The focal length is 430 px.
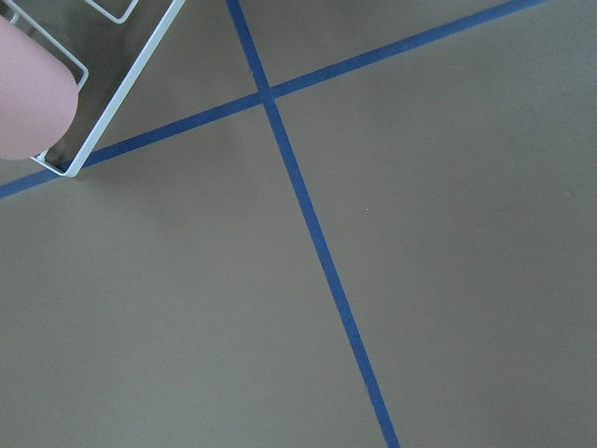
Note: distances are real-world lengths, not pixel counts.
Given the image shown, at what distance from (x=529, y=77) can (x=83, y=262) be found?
0.393 meters

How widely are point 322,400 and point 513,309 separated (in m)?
0.174

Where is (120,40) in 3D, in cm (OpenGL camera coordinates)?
(-14.3, 14.9, -34.8)

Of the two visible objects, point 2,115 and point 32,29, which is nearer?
point 2,115

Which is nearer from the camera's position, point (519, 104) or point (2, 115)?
point (2, 115)

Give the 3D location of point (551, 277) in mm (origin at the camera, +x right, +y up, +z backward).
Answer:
(208, -42, -357)

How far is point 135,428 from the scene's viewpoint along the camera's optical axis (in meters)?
0.354

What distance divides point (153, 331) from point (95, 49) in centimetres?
23.2

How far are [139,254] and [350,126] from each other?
0.200 m

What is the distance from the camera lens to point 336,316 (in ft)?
1.166

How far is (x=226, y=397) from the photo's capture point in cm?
35.5

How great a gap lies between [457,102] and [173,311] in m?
0.287

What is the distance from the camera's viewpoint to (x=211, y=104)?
351 mm

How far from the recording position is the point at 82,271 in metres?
0.351

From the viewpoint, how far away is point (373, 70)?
1.156 ft

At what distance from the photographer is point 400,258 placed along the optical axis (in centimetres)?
35.5

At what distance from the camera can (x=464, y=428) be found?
35.8 centimetres

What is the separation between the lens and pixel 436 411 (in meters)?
0.358

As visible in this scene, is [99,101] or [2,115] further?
[99,101]

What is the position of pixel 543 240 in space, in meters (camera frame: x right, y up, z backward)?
(0.201, -0.011, -0.356)

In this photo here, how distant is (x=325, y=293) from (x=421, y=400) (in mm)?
119
